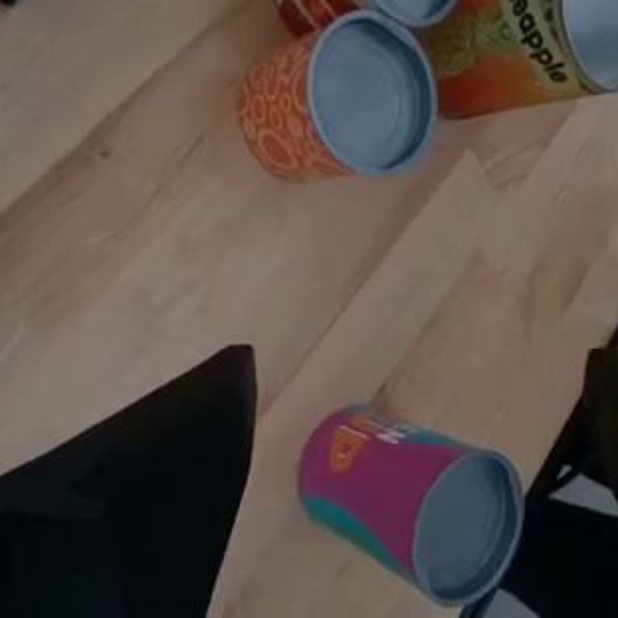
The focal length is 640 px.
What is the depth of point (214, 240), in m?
0.275
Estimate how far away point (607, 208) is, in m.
0.454
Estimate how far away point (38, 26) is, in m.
0.228
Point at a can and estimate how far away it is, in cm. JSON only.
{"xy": [412, 492], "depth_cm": 25.3}
